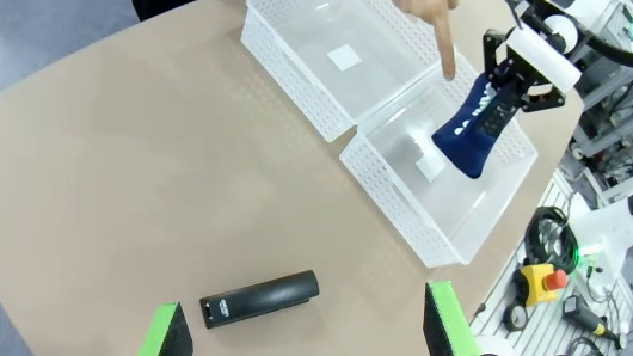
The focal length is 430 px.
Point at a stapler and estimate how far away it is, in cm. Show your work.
Location: (258, 298)
Edge pixels: (204, 314), (318, 283)
Size in pixels = √((318 − 204)² + (314 − 283)²) = 118 px
Actual size ≈ 12.0 cm
Distance = focal length × actual size ÷ size in pixels = 430 × 12.0 ÷ 118 = 43.7 cm
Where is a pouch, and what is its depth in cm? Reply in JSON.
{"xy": [473, 126], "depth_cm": 44.8}
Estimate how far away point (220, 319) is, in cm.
40.7
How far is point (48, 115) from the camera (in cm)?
46.0
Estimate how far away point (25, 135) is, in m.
0.443
